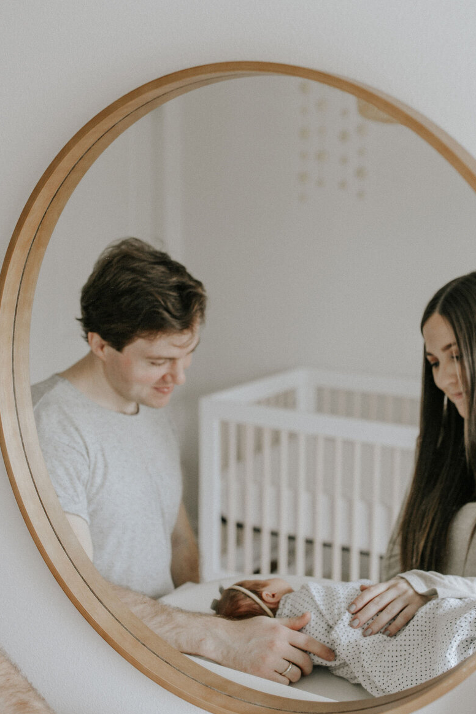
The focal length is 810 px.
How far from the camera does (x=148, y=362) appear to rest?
1420 millimetres

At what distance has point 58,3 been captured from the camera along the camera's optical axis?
131 centimetres

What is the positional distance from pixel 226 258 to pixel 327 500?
42cm

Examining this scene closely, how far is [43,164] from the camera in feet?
4.48

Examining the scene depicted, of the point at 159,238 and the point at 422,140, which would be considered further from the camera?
the point at 159,238

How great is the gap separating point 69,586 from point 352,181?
0.81 metres

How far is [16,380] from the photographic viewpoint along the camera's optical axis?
4.70 ft

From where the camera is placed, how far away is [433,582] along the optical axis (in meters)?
1.14

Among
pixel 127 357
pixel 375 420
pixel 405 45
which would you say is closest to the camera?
pixel 405 45

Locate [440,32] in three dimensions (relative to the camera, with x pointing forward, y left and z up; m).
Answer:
(1.00, -0.26, 0.41)

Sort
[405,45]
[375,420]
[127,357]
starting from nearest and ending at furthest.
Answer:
[405,45] < [375,420] < [127,357]

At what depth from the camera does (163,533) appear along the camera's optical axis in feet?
4.67

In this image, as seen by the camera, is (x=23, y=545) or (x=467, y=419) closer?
(x=467, y=419)

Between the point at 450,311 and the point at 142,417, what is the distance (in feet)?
1.93

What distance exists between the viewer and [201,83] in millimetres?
1222

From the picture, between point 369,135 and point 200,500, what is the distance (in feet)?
2.19

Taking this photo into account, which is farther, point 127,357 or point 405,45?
point 127,357

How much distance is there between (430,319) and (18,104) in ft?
2.58

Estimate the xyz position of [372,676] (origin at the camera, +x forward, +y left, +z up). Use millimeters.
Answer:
(1187, -195, -460)

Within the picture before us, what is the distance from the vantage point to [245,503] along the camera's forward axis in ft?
4.47

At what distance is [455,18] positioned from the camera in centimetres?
99

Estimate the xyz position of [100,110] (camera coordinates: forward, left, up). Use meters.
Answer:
(1.29, 0.22, 0.40)

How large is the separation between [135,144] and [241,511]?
64 centimetres
